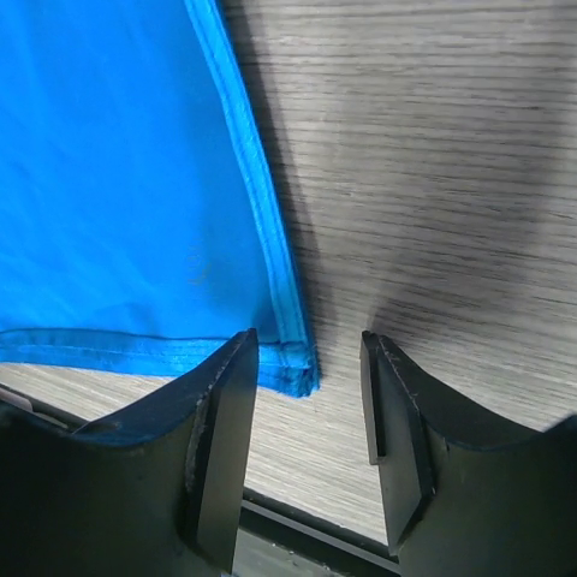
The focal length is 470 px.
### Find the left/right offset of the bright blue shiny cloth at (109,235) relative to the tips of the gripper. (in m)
0.077m to the left

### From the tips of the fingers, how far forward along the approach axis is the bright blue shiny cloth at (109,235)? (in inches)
1.9in

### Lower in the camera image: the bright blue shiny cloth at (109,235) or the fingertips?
the fingertips

